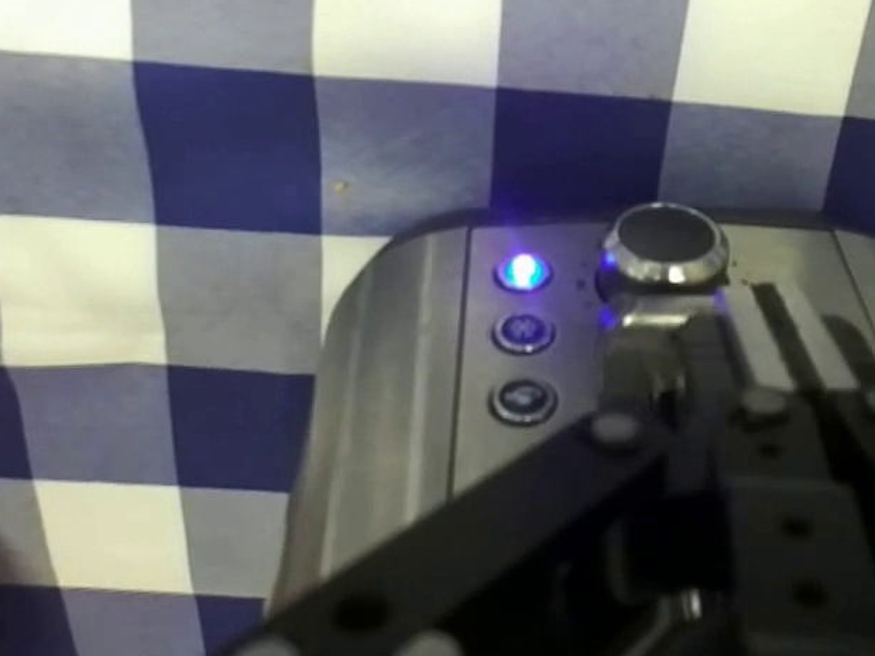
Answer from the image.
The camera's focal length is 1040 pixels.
- Before I do anything, I need to know how wide the round knob @ 666,243 is. Use inches.
- 1.0 inches
- How far apart, point to point, are the blue-lit button @ 524,271 and the round knob @ 666,243?
A. 1.8 inches
B. 1.2 inches
- B. 1.2 inches
- please estimate depth for the blue-lit button @ 524,271
A. 8.4 inches
B. 18.1 inches
- A. 8.4 inches
